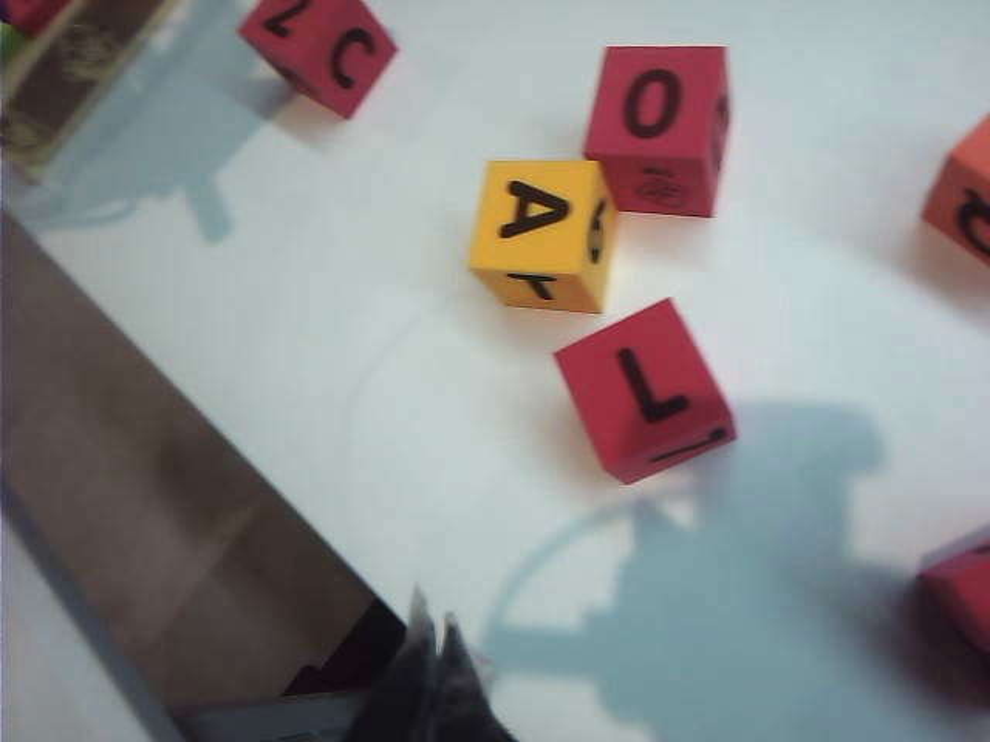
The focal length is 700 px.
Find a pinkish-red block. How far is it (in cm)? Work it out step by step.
Pixel: (658, 130)
Opposite edges: (652, 212), (662, 47)
Size in the image = √((662 - 652)² + (212 - 47)²) = 165 px
Actual size ≈ 6.9 cm
Depth = focal length · actual size / size in the image = 700 · 6.9 / 165 = 29.3 cm
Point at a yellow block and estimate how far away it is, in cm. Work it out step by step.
Pixel: (542, 251)
Opposite edges: (537, 306), (549, 161)
Size in the image = √((549 - 537)² + (306 - 161)²) = 145 px
Actual size ≈ 6.5 cm
Depth = focal length · actual size / size in the image = 700 · 6.5 / 145 = 31.4 cm
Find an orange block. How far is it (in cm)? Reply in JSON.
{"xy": [956, 207], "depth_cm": 26.6}
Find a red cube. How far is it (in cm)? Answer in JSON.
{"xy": [328, 47], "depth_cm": 37.1}
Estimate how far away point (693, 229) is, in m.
0.322
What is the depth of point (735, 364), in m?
0.300
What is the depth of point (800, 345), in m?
0.294
